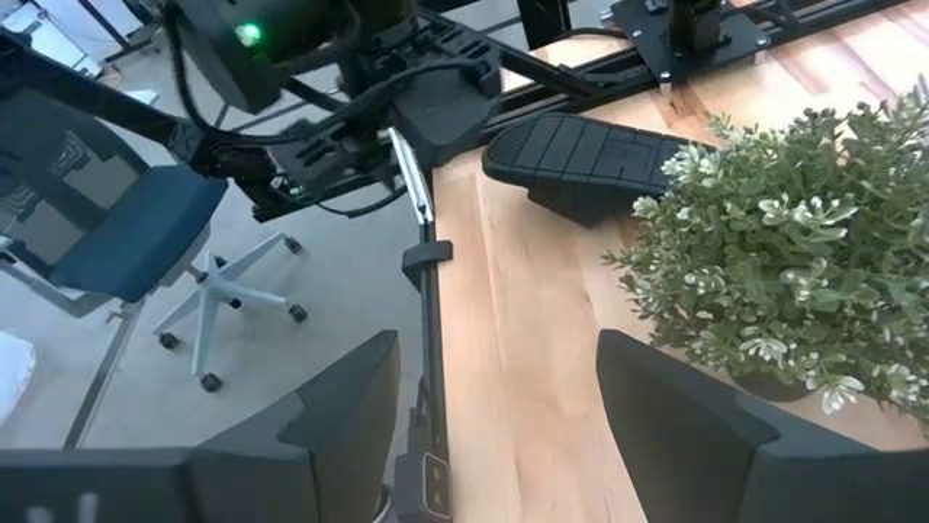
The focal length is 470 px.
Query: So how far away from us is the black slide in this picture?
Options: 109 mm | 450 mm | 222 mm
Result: 450 mm
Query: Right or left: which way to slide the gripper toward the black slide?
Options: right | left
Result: right
